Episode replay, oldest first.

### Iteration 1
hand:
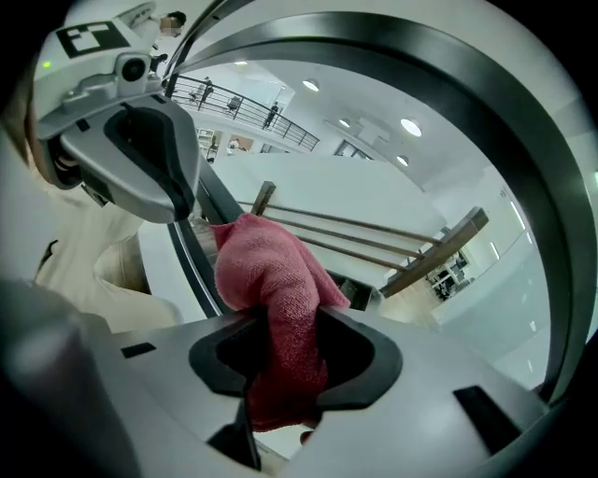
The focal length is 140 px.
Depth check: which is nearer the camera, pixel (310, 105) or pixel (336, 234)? pixel (336, 234)
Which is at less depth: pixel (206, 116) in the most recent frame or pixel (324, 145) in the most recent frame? pixel (206, 116) in the most recent frame

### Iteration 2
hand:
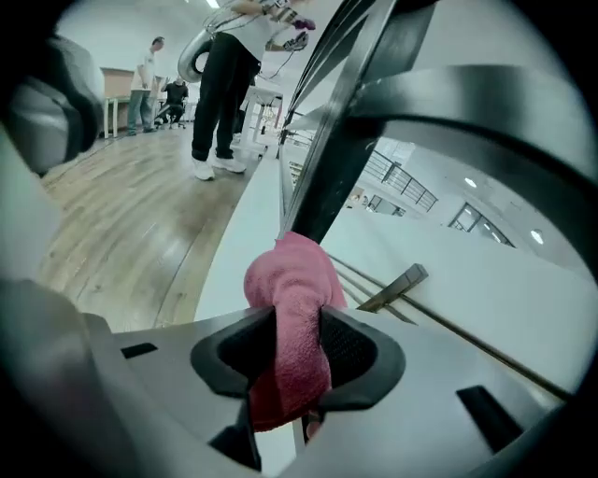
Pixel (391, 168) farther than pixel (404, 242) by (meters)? 3.12
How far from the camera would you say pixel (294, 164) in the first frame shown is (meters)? 1.84
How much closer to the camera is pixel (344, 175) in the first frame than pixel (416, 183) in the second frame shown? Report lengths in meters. 3.38

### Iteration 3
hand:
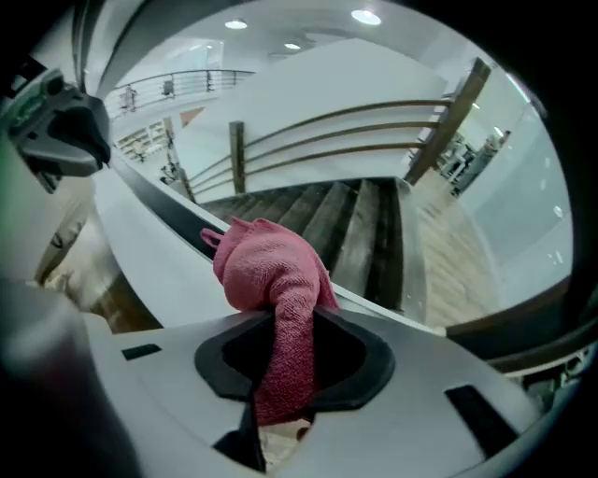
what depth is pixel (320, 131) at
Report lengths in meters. 1.24
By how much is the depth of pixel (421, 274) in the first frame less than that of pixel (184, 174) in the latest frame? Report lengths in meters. 1.93

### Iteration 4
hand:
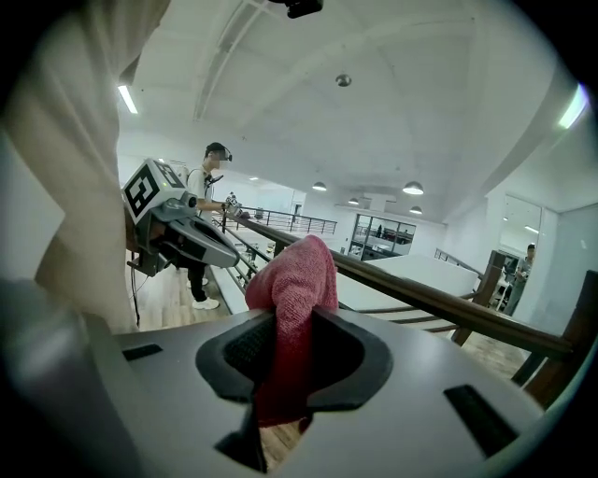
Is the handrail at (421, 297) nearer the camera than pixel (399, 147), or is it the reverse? handrail at (421, 297)
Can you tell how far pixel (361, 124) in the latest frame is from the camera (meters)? 2.86
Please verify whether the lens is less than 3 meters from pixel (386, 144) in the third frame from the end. Nope.
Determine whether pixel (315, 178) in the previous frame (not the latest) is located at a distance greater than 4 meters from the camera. Nope.
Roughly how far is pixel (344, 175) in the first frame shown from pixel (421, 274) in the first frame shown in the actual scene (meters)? 1.32
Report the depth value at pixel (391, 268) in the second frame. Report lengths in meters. 1.55
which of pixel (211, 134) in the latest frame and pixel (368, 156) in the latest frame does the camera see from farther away pixel (368, 156) in the latest frame
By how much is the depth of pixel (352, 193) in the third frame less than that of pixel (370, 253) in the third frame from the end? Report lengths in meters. 0.60
